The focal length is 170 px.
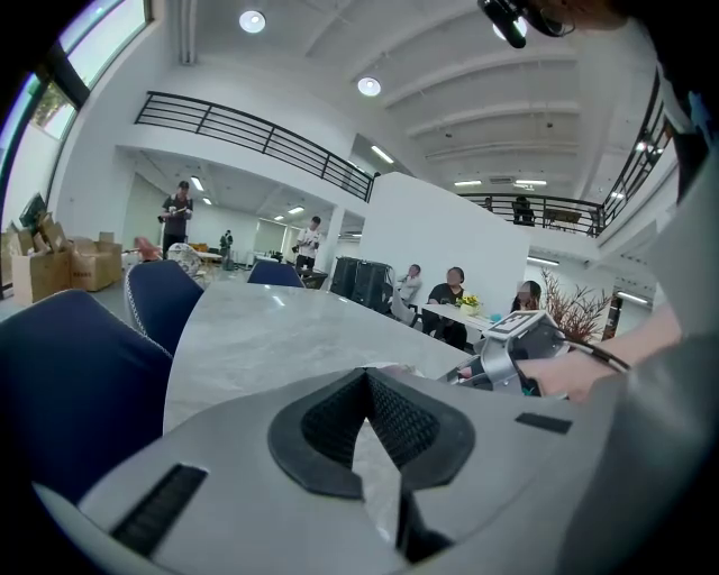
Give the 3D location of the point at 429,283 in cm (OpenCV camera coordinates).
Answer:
(132.3, -6.2, 314.6)

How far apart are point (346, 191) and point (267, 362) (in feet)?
15.57

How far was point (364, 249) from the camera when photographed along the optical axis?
440.9cm

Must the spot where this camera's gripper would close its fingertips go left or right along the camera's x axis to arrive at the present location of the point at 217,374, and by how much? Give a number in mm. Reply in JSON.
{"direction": "left", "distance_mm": 218}

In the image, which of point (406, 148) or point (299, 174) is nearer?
point (299, 174)

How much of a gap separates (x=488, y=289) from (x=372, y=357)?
294.9cm

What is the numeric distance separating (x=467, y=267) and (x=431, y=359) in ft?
9.47

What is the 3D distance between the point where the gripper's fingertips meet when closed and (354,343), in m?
0.33

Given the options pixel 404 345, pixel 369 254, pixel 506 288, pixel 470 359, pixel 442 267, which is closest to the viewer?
pixel 470 359

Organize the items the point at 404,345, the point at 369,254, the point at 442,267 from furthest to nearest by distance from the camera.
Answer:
the point at 369,254, the point at 442,267, the point at 404,345

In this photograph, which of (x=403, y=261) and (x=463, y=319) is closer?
(x=463, y=319)

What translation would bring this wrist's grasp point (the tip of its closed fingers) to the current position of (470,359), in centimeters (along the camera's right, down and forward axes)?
(12.7, 3.8, 7.1)

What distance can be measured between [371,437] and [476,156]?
7.15 metres

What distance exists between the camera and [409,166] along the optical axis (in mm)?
4844

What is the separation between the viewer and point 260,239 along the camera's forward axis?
5.34 m

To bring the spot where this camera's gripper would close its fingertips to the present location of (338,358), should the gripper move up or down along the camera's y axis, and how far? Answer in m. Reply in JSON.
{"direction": "down", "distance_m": 0.095}

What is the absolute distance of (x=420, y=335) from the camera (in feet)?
1.97

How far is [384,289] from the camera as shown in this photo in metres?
3.40

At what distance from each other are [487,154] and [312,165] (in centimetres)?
540.8

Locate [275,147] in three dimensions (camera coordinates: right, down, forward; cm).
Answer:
(-196.3, -320.9, 301.1)

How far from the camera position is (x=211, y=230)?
181.43 inches

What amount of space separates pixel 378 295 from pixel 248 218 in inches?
211.27

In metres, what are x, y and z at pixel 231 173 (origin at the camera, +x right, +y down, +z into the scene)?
(-2.986, -2.626, 2.924)

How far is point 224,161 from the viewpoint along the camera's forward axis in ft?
7.69

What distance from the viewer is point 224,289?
55.8cm

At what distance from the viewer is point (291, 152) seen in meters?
3.25
